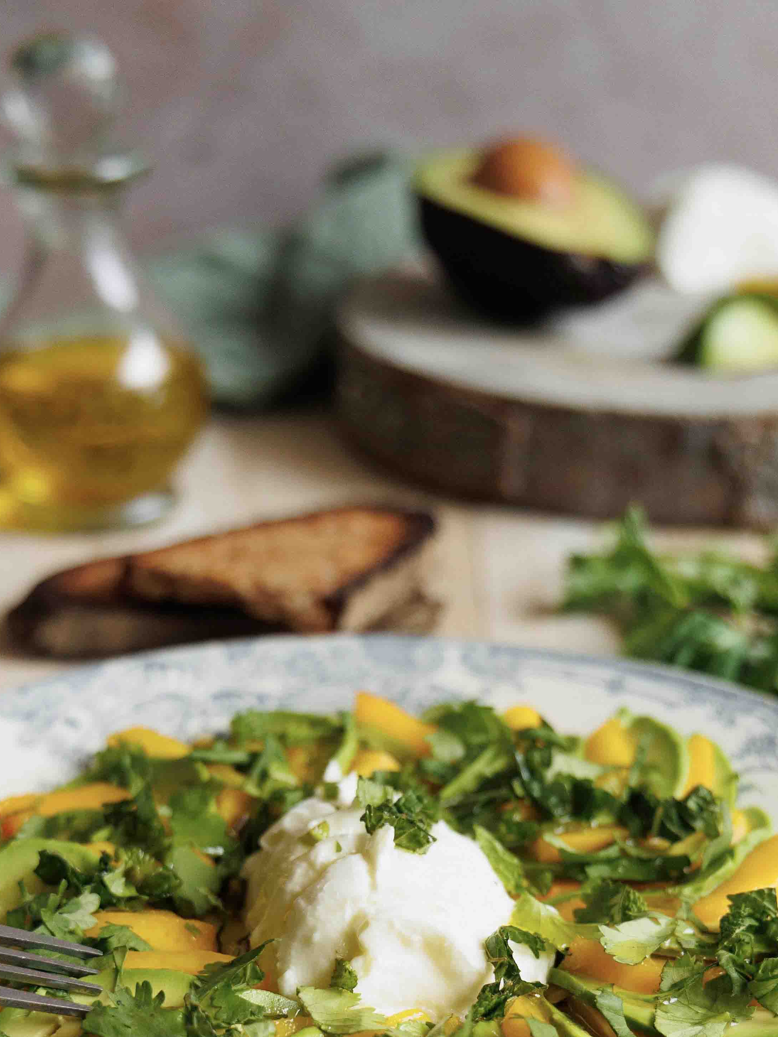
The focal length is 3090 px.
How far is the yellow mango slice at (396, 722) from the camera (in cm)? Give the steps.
Edge pixels: (353, 710), (429, 746)
Actual size ≈ 2.5 cm
Size in pixels = √((429 - 353)² + (746 - 710)²) = 84 px
Depth = focal length · actual size / size in pixels = 3090 · 2.5 / 84 = 92.0 cm
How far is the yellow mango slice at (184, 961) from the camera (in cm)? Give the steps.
Edge pixels: (123, 962), (229, 961)
Actual size ≈ 2.9 cm
Size in pixels = √((229 - 123)² + (962 - 961)²) = 106 px
Depth = focal length · actual size / size in pixels = 3090 · 2.9 / 106 = 84.5 cm
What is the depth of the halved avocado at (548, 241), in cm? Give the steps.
Edge pixels: (419, 229), (653, 231)
Actual size ≈ 8.9 cm
Size in pixels = √((653 - 419)² + (231 - 229)²) = 234 px
Depth = focal length · actual size / size in pixels = 3090 · 8.9 / 234 = 117.5 cm
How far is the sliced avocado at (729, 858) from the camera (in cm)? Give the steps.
Edge pixels: (678, 897), (764, 811)
Actual size ≈ 3.4 cm
Size in pixels = √((764 - 678)² + (897 - 811)²) = 122 px
Depth = focal length · actual size / size in pixels = 3090 · 3.4 / 122 = 86.1 cm
